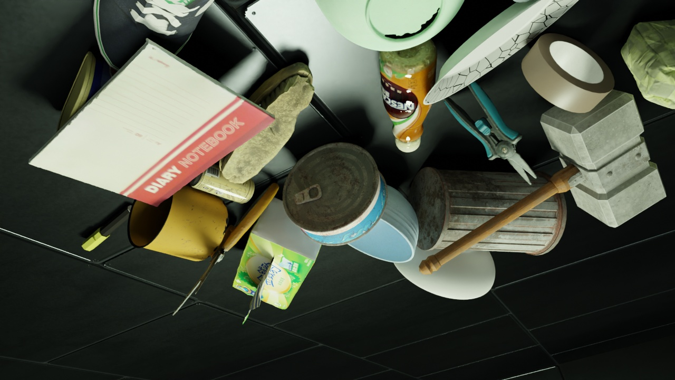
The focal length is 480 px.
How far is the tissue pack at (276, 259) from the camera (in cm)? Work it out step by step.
Edge pixels: (299, 227), (245, 319)
Actual size parallel to the image plane: about 16.6 cm
Size in pixels = sqrt((299 - 245)^2 + (319 - 227)^2) = 107 px
Distance = focal length * actual size / size in pixels = 480 * 16.6 / 107 = 74.5 cm
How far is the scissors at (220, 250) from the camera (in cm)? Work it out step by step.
Edge pixels: (279, 186), (172, 313)
Actual size parallel to the image plane: about 23.0 cm
Size in pixels = sqrt((279 - 172)^2 + (313 - 186)^2) = 166 px
Distance = focal length * actual size / size in pixels = 480 * 23.0 / 166 = 66.5 cm
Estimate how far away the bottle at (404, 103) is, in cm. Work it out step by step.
Edge pixels: (405, 49), (414, 151)
Actual size parallel to the image plane: about 11.8 cm
Size in pixels = sqrt((414 - 405)^2 + (151 - 49)^2) = 102 px
Distance = focal length * actual size / size in pixels = 480 * 11.8 / 102 = 55.5 cm
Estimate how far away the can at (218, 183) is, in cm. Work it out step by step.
Edge pixels: (198, 175), (253, 194)
Actual size parallel to the image plane: about 7.8 cm
Size in pixels = sqrt((253 - 198)^2 + (194 - 175)^2) = 58 px
Distance = focal length * actual size / size in pixels = 480 * 7.8 / 58 = 64.6 cm
